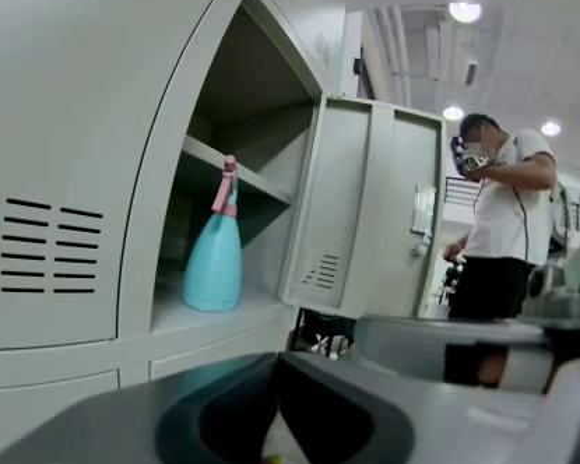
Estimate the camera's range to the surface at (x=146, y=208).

Roughly 5.7 inches.

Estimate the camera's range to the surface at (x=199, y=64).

Roughly 6.2 inches.

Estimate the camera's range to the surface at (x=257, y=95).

Roughly 17.0 inches.

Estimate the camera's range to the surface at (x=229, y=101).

Roughly 18.1 inches.

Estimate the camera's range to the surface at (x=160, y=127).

Roughly 5.6 inches.

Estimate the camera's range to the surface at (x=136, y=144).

Roughly 5.1 inches.

